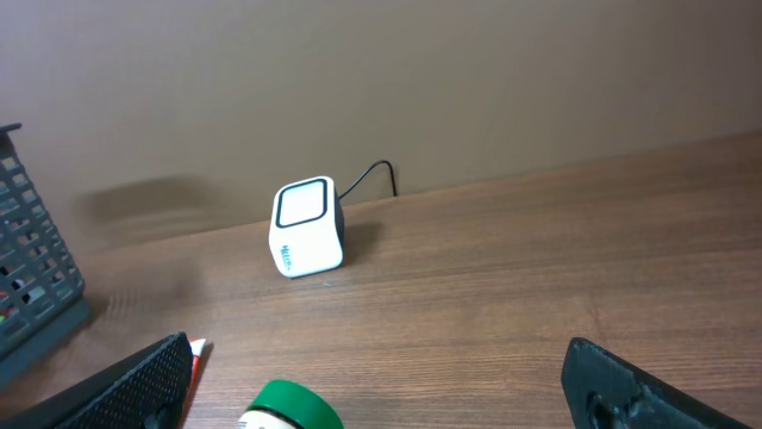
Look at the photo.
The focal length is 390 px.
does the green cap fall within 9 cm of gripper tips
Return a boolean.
False
